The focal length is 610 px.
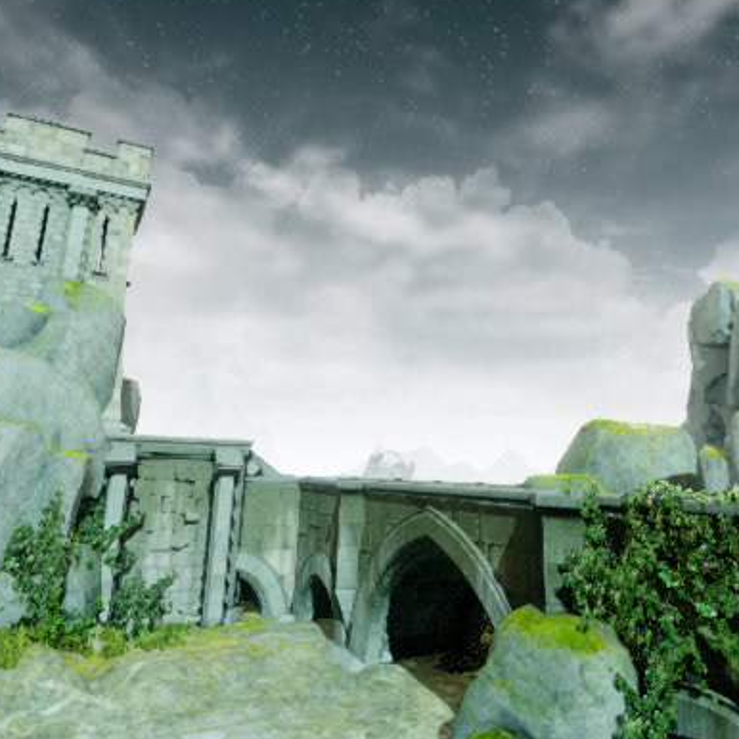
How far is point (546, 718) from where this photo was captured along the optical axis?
922cm

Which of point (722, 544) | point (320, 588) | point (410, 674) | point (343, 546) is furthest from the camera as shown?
point (320, 588)

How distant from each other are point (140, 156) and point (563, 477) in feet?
63.1

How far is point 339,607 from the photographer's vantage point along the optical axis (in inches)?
767

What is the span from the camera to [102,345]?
21167 millimetres

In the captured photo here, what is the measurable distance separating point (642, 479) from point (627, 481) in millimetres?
333

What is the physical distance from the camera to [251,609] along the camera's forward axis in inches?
960

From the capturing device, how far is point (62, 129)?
72.6 ft

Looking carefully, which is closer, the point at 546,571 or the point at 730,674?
the point at 730,674

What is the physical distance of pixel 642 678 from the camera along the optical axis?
9.26 metres

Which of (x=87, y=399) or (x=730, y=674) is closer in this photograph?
(x=730, y=674)

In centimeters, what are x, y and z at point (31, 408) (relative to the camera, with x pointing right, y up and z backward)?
(-1010, -107, -1923)

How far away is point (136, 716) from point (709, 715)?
11.7m

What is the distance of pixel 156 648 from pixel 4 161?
16.7m

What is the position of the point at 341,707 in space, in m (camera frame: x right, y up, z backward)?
(-0.58, -7.76, -15.12)

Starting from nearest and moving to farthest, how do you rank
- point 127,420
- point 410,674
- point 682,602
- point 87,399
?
point 682,602, point 410,674, point 87,399, point 127,420

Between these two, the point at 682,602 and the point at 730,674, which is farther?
the point at 682,602

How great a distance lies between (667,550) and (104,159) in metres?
22.2

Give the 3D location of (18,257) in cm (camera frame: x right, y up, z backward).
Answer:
(-1190, 391, -2129)

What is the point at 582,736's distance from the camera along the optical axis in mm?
8894

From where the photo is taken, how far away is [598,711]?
891 centimetres

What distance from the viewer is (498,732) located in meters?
9.73

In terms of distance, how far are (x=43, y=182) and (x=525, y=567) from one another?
20.3 m
